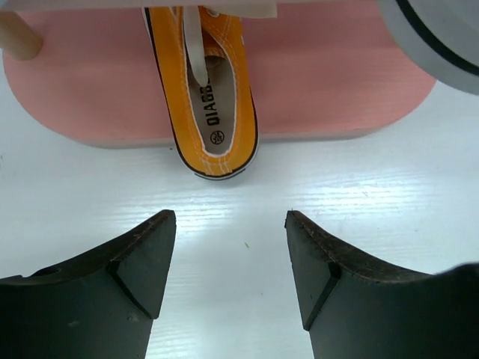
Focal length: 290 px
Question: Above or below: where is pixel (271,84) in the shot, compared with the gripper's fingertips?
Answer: In the shot, pixel (271,84) is above the gripper's fingertips.

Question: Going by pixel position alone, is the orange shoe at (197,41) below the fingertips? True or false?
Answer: False.

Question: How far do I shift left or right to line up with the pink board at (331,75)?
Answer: The lateral offset of the pink board from the gripper fingertips is 8.7 cm to the right.

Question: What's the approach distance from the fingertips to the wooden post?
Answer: The fingertips would draw level with the wooden post after a forward move of 15.8 cm.

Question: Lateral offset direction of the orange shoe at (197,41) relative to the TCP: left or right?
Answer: The orange shoe is positioned to the gripper's left.

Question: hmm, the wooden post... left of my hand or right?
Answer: To reach the wooden post, the hand has to go left.

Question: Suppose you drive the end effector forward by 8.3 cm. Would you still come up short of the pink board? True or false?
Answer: true

